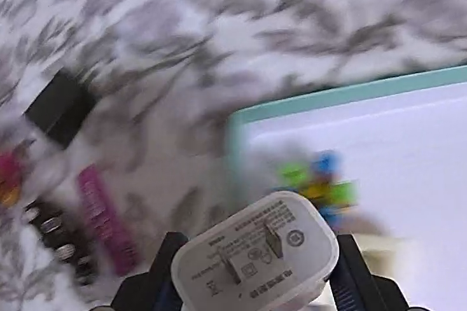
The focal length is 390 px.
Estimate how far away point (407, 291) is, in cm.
17.9
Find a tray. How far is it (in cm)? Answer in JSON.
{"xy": [454, 166], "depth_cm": 19.7}
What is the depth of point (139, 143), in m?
0.263
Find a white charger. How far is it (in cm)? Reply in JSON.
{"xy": [266, 261], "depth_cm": 9.8}
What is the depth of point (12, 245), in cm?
26.0
